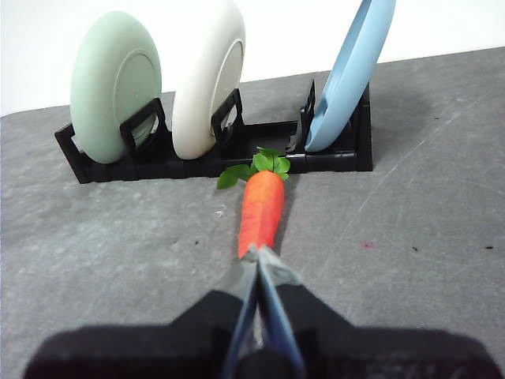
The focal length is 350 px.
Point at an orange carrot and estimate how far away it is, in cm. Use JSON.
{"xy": [263, 193], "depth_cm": 33.6}
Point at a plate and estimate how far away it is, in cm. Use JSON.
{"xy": [116, 75], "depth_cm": 41.8}
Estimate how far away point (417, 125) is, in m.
0.461
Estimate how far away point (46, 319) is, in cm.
29.9
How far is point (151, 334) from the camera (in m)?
0.056
